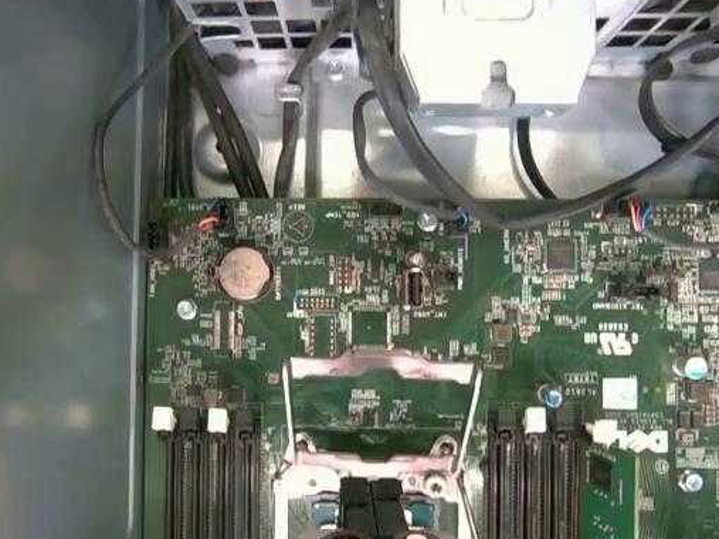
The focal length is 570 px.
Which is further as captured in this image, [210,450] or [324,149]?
[324,149]

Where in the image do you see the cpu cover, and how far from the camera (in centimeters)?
(383,366), 21.7 centimeters

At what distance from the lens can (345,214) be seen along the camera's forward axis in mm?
222

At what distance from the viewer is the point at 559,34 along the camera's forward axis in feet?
0.466

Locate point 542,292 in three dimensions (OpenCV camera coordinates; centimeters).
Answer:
(7.0, 0.9, 22.0)

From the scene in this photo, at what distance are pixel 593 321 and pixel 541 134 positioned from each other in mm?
80

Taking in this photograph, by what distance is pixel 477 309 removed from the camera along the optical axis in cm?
22.0

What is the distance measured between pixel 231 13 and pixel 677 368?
212mm

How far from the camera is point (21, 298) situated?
5.54 inches

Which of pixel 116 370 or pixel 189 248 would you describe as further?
pixel 189 248

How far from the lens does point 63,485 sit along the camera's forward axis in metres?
0.161

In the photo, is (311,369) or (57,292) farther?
(311,369)

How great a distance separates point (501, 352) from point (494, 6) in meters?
0.126

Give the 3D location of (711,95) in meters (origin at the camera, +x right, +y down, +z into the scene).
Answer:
(0.146, -0.072, 0.239)

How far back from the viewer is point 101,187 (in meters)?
0.181

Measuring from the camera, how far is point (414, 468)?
0.681 feet

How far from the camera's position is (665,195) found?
0.764ft

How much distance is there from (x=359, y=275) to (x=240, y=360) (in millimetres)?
57
